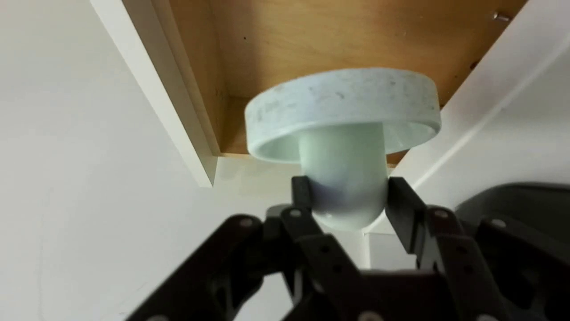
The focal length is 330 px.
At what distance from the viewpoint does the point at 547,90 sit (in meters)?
0.179

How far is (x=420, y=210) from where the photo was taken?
0.130m

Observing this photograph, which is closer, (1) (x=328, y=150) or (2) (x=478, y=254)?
(2) (x=478, y=254)

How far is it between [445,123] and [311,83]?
0.169m

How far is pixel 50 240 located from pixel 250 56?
390mm

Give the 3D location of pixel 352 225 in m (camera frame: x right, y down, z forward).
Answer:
(0.031, 0.030, 0.154)

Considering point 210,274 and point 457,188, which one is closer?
point 210,274

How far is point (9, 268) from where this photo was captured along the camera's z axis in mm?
465

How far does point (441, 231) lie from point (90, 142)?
48.9 centimetres

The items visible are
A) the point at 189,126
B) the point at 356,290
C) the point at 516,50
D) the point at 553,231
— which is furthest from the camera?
the point at 189,126

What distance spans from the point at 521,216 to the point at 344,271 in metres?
0.256

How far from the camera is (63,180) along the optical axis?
1.552 feet

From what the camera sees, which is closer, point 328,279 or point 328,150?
point 328,279

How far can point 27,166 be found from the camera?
462 millimetres

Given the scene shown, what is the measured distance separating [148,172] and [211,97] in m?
0.196

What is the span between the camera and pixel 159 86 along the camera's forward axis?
0.829 feet

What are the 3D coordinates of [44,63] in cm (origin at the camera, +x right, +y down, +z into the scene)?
(-29.9, -12.2, 40.4)

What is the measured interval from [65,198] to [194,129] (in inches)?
10.81

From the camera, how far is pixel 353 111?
122mm

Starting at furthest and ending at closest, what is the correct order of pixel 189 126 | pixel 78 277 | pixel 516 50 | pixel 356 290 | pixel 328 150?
1. pixel 78 277
2. pixel 189 126
3. pixel 516 50
4. pixel 328 150
5. pixel 356 290

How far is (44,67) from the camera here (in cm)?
40.7

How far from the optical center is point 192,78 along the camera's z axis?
29.5 cm

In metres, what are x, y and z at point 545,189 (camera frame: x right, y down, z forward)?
(0.223, 0.024, 0.282)
